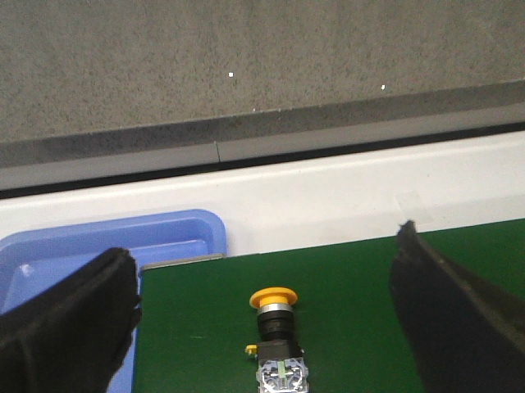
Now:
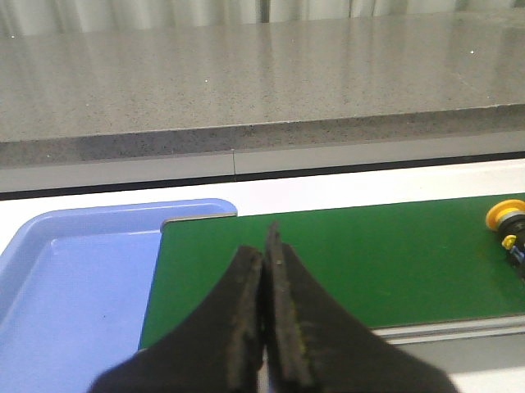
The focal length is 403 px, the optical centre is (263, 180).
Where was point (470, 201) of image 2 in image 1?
[489, 227]
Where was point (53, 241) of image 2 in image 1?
[24, 266]
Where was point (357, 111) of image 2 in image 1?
[360, 91]
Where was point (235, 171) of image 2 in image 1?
[219, 159]
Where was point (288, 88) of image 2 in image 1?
[277, 49]
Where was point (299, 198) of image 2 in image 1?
[293, 194]
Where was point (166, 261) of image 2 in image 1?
[148, 330]
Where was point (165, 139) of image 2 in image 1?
[134, 136]
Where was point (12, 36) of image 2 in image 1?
out of view
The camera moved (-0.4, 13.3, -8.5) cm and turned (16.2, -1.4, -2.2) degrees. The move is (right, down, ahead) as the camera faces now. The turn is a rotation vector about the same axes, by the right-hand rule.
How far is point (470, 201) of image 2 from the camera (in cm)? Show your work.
Match in image 1: (489, 227)
Lens distortion: small
With the camera's turn undone = (489, 227) rotated by (-16.2, 1.4, 2.2) degrees = (517, 362)
Disparity in y = 362 − 201 = 161 px
Pixels from centre = 362 − 180 = 182 px
Depth = (focal length × move down − pixels from centre × move ahead) / disparity = (403 × 13.3 − 182 × (-8.5)) / 161 = (5359.9 − (-1547)) / 161 = 6906.9 / 161 = 42.9 cm
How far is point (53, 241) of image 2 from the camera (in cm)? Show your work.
Match in image 1: (24, 266)
Lens distortion: small
With the camera's turn undone = (24, 266) rotated by (-16.2, 1.4, 2.2) degrees = (7, 384)
Disparity in y = 384 − 241 = 143 px
Pixels from centre = 384 − 180 = 204 px
Depth = (focal length × move down − pixels from centre × move ahead) / disparity = (403 × 13.3 − 204 × (-8.5)) / 143 = (5359.9 − (-1734)) / 143 = 7093.9 / 143 = 49.6 cm
